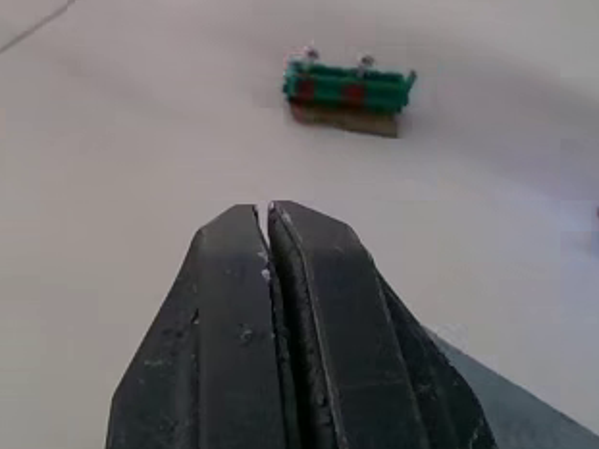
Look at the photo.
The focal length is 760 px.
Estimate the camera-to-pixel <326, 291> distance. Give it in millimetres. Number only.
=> 74
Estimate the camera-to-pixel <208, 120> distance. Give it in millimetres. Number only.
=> 275
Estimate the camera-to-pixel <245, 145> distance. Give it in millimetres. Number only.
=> 271
